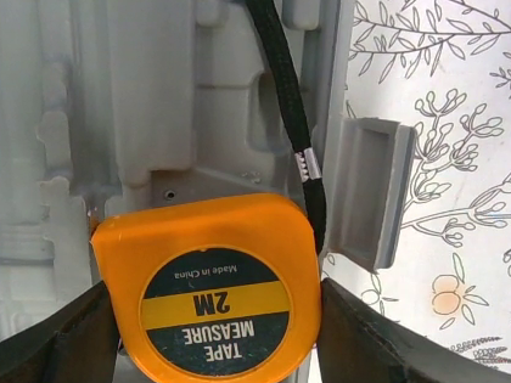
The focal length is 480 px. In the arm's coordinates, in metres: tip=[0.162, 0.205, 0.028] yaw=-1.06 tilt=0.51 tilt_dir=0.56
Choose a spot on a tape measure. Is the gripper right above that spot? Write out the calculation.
Tape measure: at (213, 283)
Going straight down, the gripper lands at: (217, 291)
Error right in the picture ≈ -0.001 m
Error up in the picture ≈ 0.012 m
Picture right, in the arm's axes = (cos(yaw), sin(yaw)) = (cos(-1.06), sin(-1.06)) = (0.489, -0.872)
Picture up, in the arm's axes = (-sin(yaw), cos(yaw)) = (0.872, 0.489)
Move = error right · picture right + error up · picture up = -0.001 · (0.489, -0.872) + 0.012 · (0.872, 0.489) = (0.010, 0.007) m
Goal = tip + move = (0.162, 0.205) + (0.010, 0.007) = (0.172, 0.212) m
Length of the move = √(0.010² + 0.007²) = 0.012 m
Lined up (within 0.02 m)? 0.012 < 0.02, so yes
